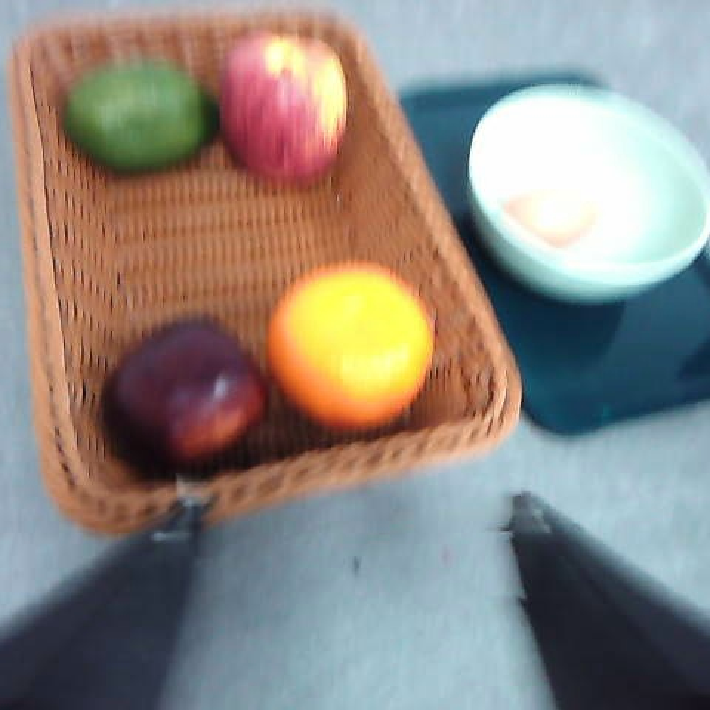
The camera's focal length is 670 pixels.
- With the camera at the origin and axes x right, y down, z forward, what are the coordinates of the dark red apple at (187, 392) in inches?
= (-2.7, 0.6, 10.4)
